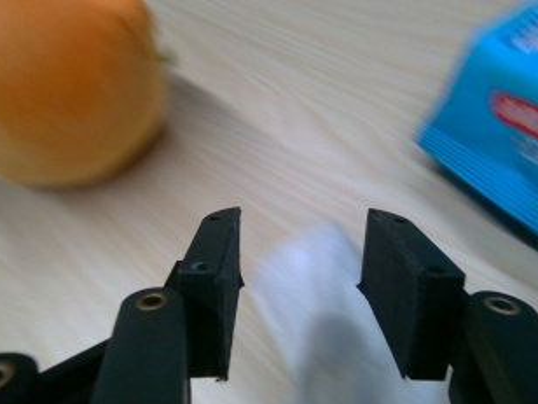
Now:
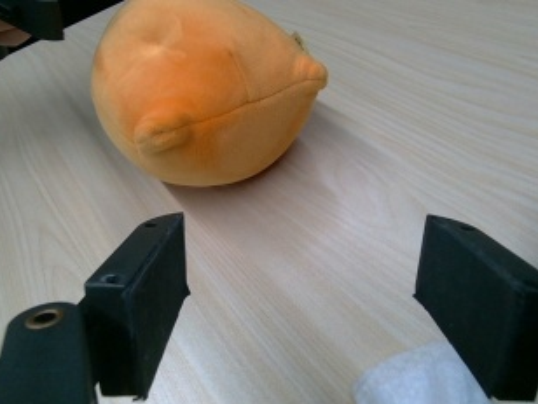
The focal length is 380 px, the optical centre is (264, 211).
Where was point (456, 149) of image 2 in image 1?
[347, 56]
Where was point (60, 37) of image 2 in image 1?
moved
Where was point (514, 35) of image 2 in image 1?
out of view
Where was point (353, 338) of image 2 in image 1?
[249, 238]
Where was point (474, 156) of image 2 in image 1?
[363, 61]
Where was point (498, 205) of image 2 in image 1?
[383, 103]
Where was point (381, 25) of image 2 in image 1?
out of view
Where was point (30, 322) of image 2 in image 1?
on the gripper
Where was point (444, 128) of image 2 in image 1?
[337, 38]
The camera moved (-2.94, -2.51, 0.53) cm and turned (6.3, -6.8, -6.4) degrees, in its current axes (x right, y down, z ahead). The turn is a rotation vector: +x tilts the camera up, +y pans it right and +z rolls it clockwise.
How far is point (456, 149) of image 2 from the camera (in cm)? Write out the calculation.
Same point in image 1: (347, 56)
Lens distortion: small
Corrected for the turn = (347, 56) rotated by (-6.3, 6.8, 6.4) degrees = (406, 111)
Parallax in x = 406 - 456 = -50 px
Pixels from centre = 406 - 264 = 142 px
Depth = (focal length * move right - pixels from centre * move ahead) / parallax = (380 * (-2.94) - 142 * 0.53) / (-50) = (-1117.2 - 75.26) / (-50) = -1192.46 / (-50) = 23.8 cm
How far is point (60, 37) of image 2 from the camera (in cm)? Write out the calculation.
Same point in image 1: it moved, so can't triangulate
Estimated depth ~ 20.2 cm
